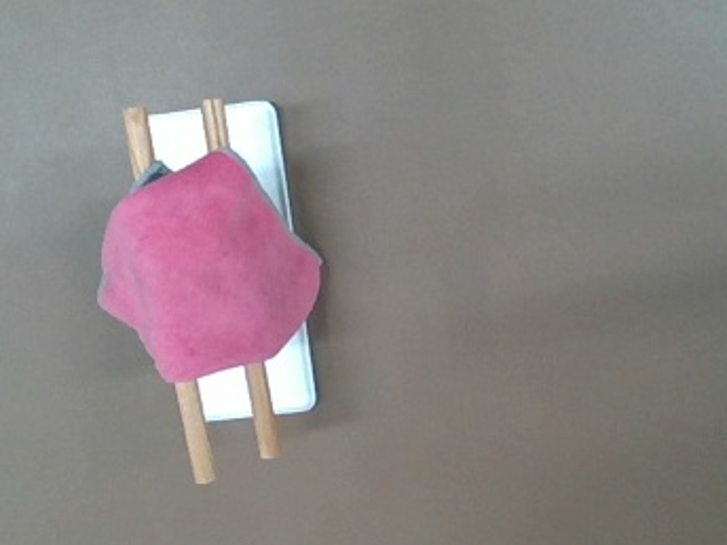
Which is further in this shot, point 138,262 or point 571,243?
point 571,243

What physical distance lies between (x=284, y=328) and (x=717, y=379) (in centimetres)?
34.7

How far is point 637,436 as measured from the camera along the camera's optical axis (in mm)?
646

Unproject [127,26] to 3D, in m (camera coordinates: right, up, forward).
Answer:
(-0.171, 0.179, 0.602)

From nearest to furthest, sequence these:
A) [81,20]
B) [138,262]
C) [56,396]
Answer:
[138,262] < [81,20] < [56,396]

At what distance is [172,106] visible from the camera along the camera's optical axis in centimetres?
61.2

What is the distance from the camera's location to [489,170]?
2.017 feet

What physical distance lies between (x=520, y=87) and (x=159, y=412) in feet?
1.232

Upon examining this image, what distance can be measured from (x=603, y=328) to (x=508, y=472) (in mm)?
138

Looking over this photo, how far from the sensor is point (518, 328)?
63.4cm

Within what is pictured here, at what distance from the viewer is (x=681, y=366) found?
63.6cm

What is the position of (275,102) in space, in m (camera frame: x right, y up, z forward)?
(-0.064, 0.125, 0.610)

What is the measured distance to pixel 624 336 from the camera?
0.633 m

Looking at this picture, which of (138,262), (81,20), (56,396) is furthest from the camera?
(56,396)

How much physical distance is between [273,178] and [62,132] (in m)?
0.163

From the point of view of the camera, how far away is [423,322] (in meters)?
0.635

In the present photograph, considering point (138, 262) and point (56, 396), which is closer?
point (138, 262)

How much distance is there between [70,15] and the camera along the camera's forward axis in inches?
23.69

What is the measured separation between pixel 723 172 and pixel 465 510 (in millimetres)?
329

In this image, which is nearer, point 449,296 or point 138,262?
point 138,262

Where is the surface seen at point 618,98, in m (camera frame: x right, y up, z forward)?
(0.186, 0.127, 0.604)

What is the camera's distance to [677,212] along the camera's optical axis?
61.7cm

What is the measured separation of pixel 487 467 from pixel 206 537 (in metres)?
0.239
